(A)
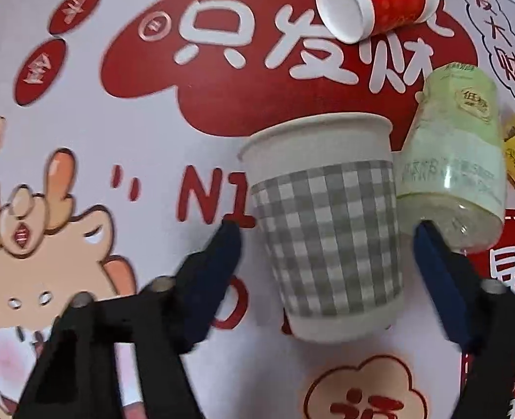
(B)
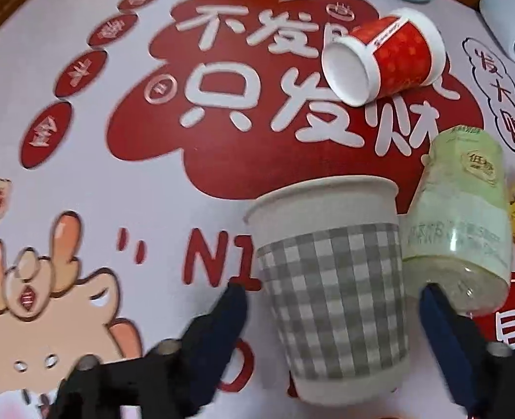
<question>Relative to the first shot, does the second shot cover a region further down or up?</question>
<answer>up</answer>
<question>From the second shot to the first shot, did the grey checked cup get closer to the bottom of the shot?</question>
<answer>no</answer>
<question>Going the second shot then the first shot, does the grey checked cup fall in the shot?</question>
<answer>no</answer>
